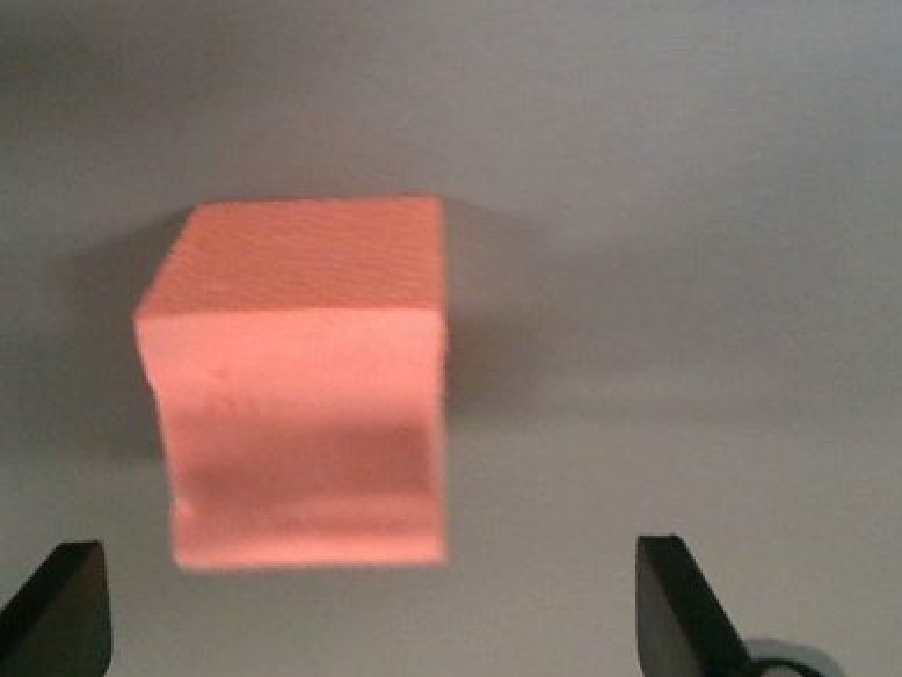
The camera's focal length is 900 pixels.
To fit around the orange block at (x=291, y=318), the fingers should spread 2.2 in.
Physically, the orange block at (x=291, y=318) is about 3.3 in in length.
